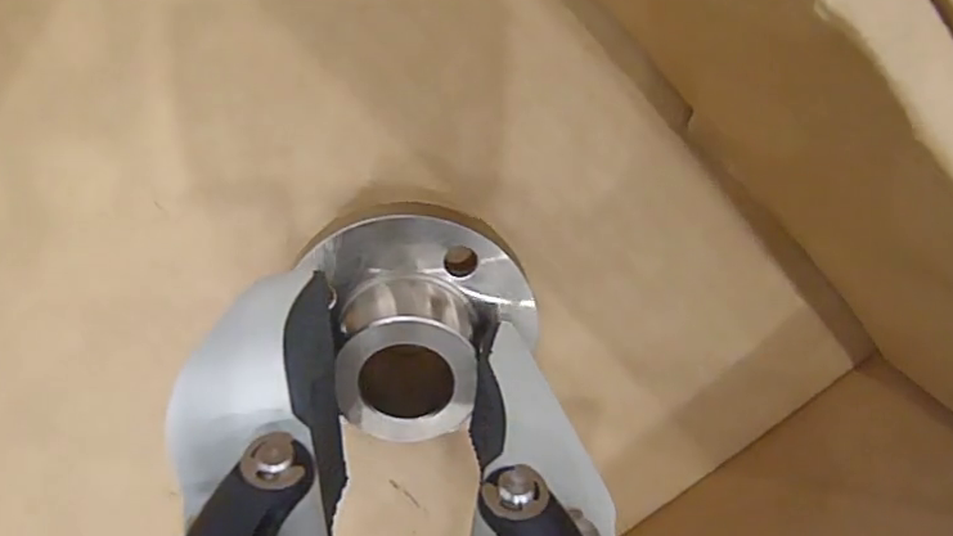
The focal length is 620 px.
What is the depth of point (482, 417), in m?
0.114
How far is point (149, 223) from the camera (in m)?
0.136
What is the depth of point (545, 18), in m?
0.113
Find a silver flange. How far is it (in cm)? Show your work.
Location: (421, 285)
Endpoints: (399, 211), (456, 428)
Size in the image = sqrt((456 - 399)**2 + (428 - 211)**2) = 224 px
Real size ~ 4.5 cm
Depth = focal length * real size / size in the image = 620 * 4.5 / 224 = 12.5 cm
